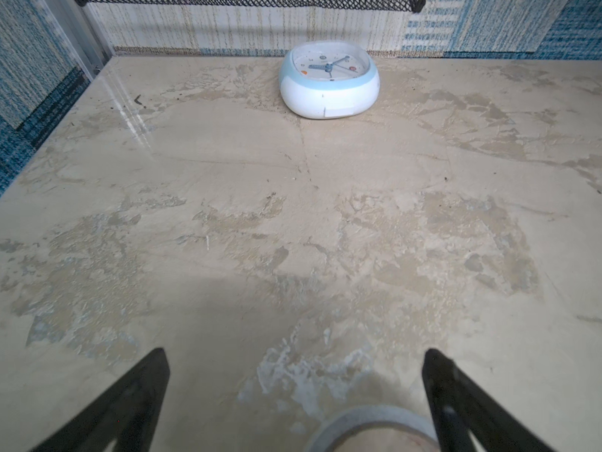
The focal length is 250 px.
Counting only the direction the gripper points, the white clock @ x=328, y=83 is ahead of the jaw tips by 21 cm.
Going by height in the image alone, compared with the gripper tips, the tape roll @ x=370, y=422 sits lower.
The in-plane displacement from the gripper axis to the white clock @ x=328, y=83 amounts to 3 cm to the right and 9 cm up.
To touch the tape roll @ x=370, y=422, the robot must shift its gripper 3 cm to the right, 5 cm down and 0 cm forward.
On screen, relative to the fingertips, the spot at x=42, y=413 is lower.
